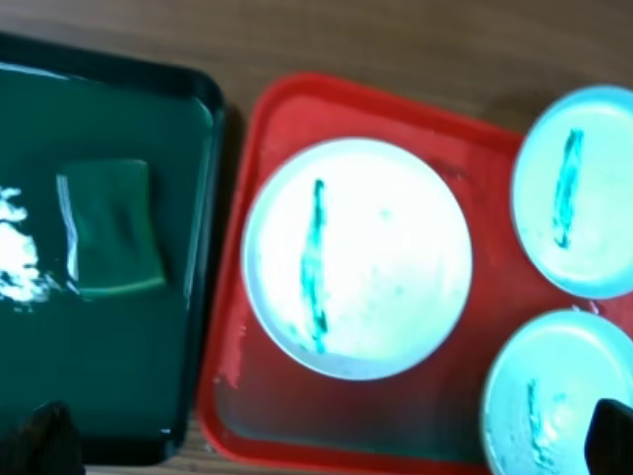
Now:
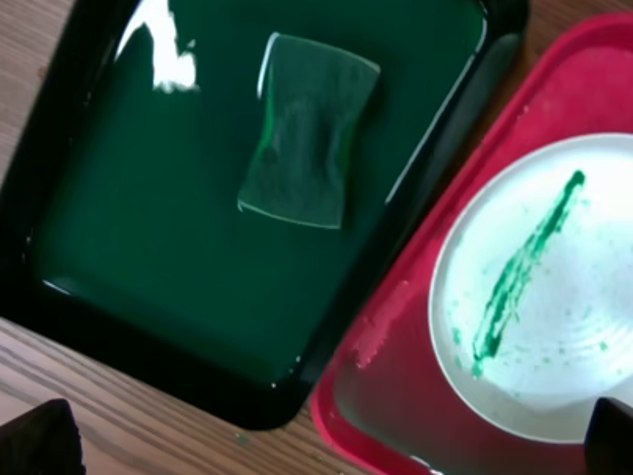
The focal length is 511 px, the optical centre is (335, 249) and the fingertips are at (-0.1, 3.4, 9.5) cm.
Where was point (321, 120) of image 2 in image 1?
[116, 210]
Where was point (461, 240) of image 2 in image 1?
[258, 257]
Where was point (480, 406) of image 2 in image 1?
[336, 371]
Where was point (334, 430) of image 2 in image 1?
[234, 447]
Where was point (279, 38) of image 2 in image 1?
[64, 174]
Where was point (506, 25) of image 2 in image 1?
[214, 106]
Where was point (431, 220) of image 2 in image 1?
[228, 249]
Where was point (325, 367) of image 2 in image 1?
[198, 394]
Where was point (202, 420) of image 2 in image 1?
out of view
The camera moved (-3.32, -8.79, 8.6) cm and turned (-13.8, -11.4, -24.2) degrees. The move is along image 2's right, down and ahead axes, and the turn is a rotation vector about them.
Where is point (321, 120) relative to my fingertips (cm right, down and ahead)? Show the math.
Match in image 1: (116, 210)
Lens distortion: small
With the camera's turn undone = (116, 210) rotated by (13.8, 11.4, 24.2) degrees = (276, 23)
Parallax in y = 23 - 120 = -97 px
Pixels from centre = 23 - 249 = -226 px
Depth = (focal length * move down - pixels from centre * move ahead) / parallax = (511 * (-8.79) - (-226) * 8.6) / (-97) = (-4491.69 - (-1943.6)) / (-97) = -2548.09 / (-97) = 26.3 cm
Right of the camera = (x - centre x) * depth / focal length = (321 - 335) * 26.3 / 511 = -0.7 cm
Down from the camera = (y - centre y) * depth / focal length = (120 - 249) * 26.3 / 511 = -6.6 cm
Offset = (right, down, depth) - fingertips = (-0.7, -6.6, 26.3) - (-0.1, 3.4, 9.5) = (-0.6, -10.0, 16.8) cm
Would the fingertips close on that exact spot? no
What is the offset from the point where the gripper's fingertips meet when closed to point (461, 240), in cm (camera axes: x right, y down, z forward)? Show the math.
Match in image 1: (258, 257)
Lens distortion: small
With the camera's turn undone = (258, 257) rotated by (13.8, 11.4, 24.2) degrees = (387, 124)
Parallax in y = 124 - 240 = -116 px
Pixels from centre = 124 - 249 = -125 px
Depth = (focal length * move down - pixels from centre * move ahead) / parallax = (511 * (-8.79) - (-125) * 8.6) / (-116) = (-4491.69 - (-1075)) / (-116) = -3416.69 / (-116) = 29.5 cm
Right of the camera = (x - centre x) * depth / focal length = (461 - 335) * 29.5 / 511 = 7.3 cm
Down from the camera = (y - centre y) * depth / focal length = (240 - 249) * 29.5 / 511 = -0.5 cm
Offset = (right, down, depth) - fingertips = (7.3, -0.5, 29.5) - (-0.1, 3.4, 9.5) = (7.4, -3.9, 20.0) cm
Would the fingertips close on that exact spot? no
